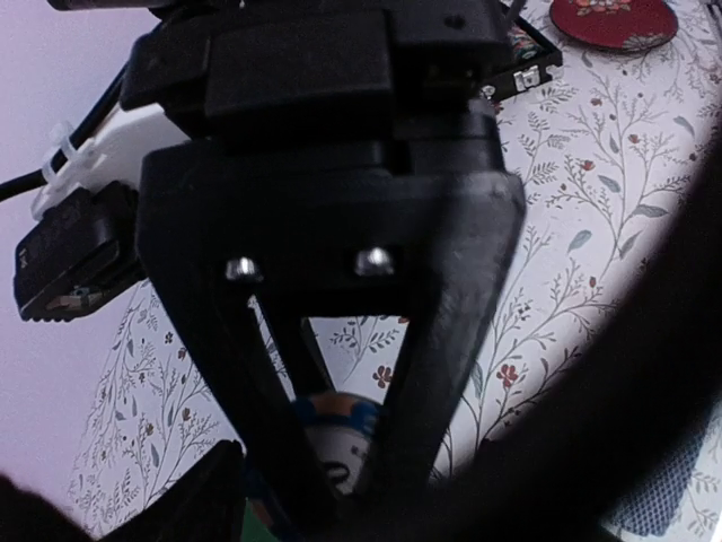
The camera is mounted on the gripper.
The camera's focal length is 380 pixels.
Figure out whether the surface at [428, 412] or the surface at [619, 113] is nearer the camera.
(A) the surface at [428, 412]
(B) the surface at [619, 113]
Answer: (A) the surface at [428, 412]
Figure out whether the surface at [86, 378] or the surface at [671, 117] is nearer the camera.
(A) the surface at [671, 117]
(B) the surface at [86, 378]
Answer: (A) the surface at [671, 117]
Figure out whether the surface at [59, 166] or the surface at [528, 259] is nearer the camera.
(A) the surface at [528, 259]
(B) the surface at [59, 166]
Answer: (B) the surface at [59, 166]
